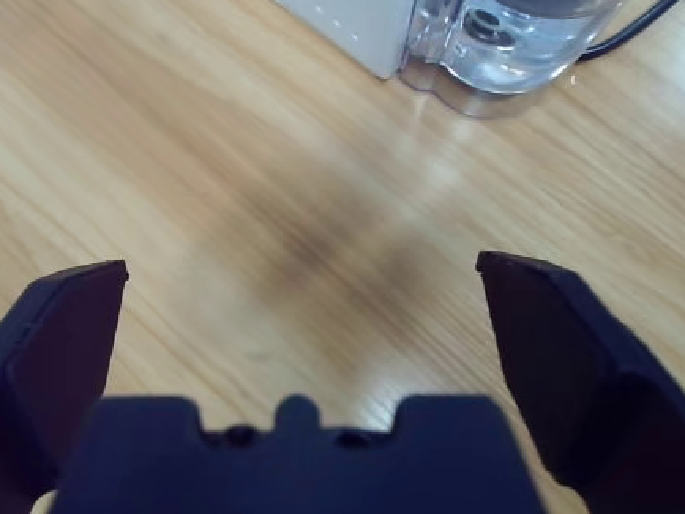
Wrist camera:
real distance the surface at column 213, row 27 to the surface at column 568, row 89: 0.193 metres
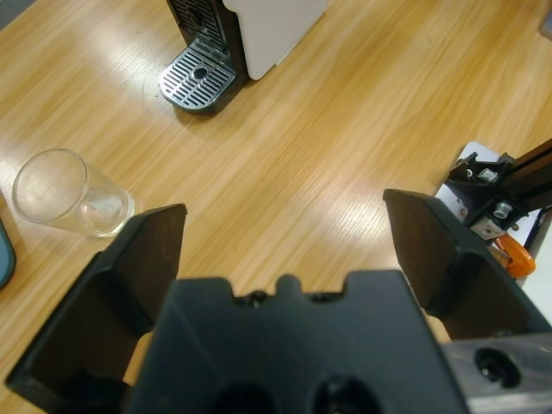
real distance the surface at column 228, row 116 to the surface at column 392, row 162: 0.221 metres
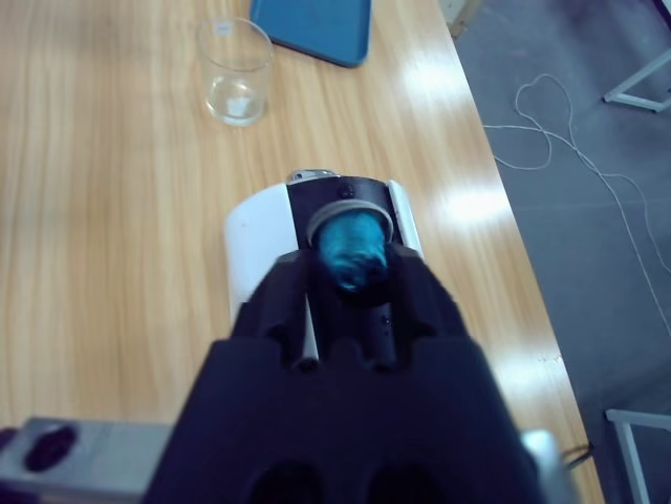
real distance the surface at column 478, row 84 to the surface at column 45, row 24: 1.969 metres
